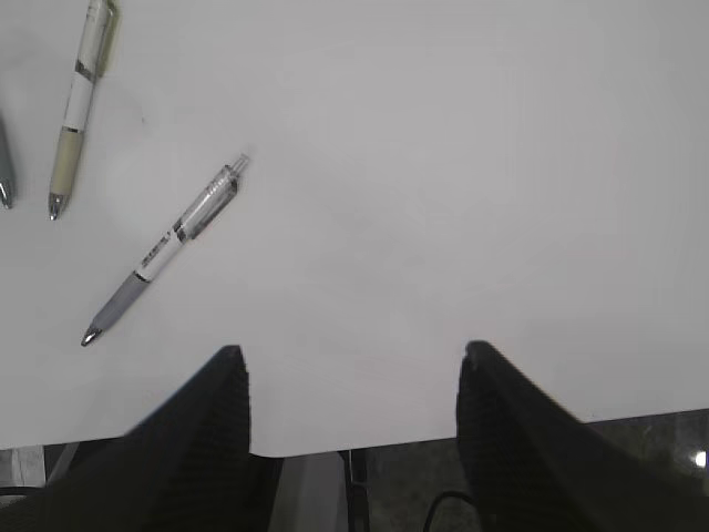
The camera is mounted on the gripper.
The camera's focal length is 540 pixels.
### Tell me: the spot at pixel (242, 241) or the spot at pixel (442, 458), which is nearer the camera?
the spot at pixel (242, 241)

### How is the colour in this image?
Muted, almost greyscale

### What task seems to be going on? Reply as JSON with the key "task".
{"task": "possibly picking up or moving pens on a table"}

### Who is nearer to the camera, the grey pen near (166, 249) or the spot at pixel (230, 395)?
The spot at pixel (230, 395) is nearer.

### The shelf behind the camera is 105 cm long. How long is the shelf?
105 cm

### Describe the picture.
Two dark gripper fingers reach in over the edge of a white tabletop, with pens lying on its left side.

